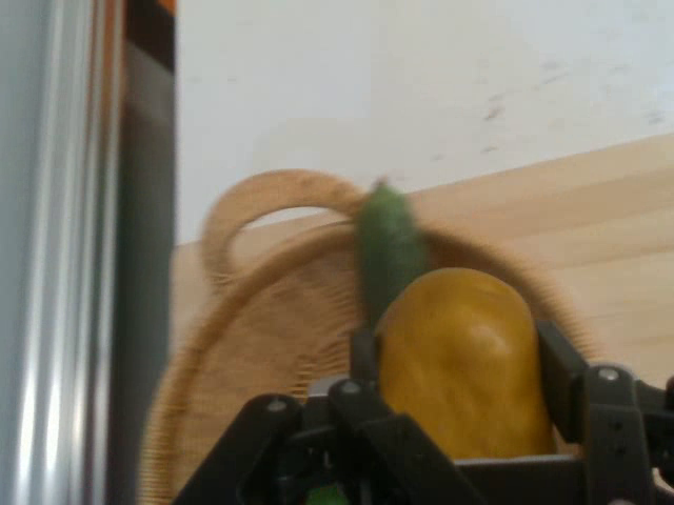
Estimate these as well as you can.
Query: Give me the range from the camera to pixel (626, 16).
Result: 0.422 m, roughly.
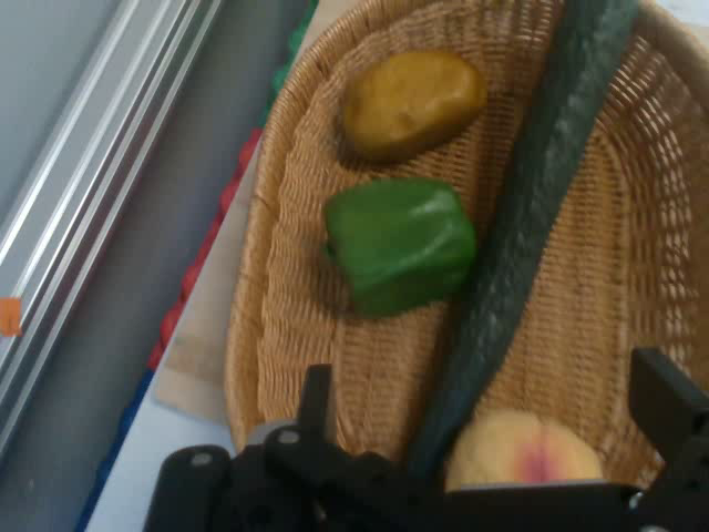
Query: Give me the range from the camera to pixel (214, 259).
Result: 0.451 m, roughly.
